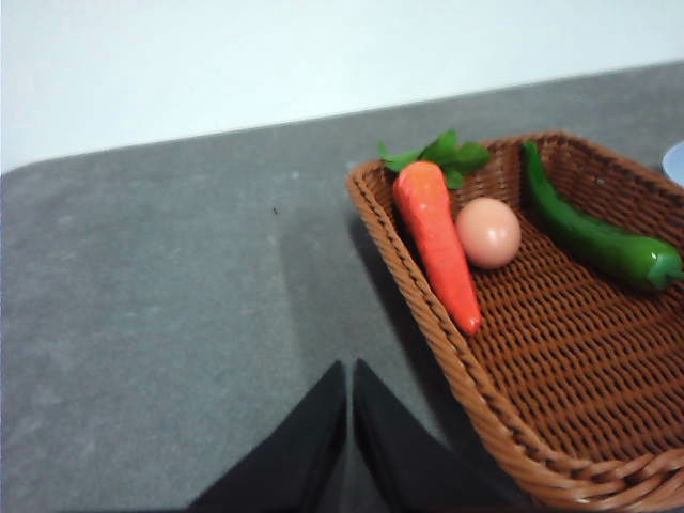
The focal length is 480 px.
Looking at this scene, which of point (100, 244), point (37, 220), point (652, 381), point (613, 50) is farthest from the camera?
point (613, 50)

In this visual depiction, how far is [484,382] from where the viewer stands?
7.54 inches

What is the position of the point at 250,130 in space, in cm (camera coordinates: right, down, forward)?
(-14.5, -18.4, 70.9)

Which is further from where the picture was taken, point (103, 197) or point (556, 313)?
point (103, 197)

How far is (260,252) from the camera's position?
0.417m

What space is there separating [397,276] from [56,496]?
204 millimetres

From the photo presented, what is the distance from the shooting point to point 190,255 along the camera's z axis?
1.391 ft

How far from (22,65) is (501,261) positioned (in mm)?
633

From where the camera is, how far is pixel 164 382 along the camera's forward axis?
0.982 ft

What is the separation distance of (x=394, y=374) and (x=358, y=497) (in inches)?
3.01

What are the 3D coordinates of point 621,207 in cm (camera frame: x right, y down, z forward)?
(19.2, -3.5, 34.5)

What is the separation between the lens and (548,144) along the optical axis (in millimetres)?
408

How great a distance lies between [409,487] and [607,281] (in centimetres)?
29.6

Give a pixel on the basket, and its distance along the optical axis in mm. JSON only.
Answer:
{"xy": [557, 374], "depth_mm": 260}

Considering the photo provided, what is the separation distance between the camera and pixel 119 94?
65.0 cm

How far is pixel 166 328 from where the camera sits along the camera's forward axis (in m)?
0.343

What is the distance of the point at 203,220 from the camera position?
18.91 inches

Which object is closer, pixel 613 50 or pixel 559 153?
pixel 559 153
